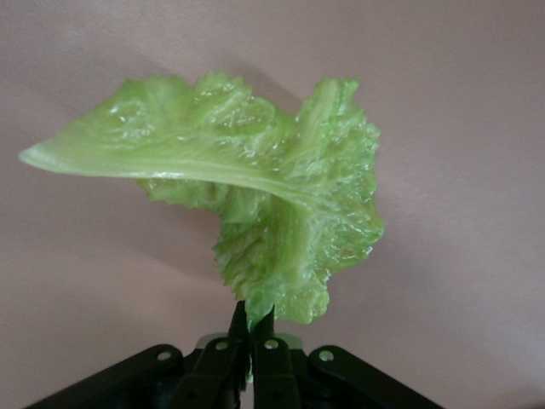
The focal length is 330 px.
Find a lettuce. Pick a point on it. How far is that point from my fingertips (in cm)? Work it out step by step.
Where the fingertips would meet: pixel (254, 333), depth ≈ 16.4 cm
Lettuce: pixel (288, 182), depth ≈ 13.2 cm
Ahead = object depth − fingertip depth = 13.2 − 16.4 = -3.2 cm
Right of the fingertips ≈ 1.6 cm
Down from the fingertips ≈ -7.2 cm
Distance = √(ahead² + right² + down²) = √((-3.2)² + 1.6² + (-7.2)²) = 8.0 cm
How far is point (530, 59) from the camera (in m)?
0.203
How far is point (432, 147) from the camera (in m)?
0.209
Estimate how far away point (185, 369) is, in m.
0.113
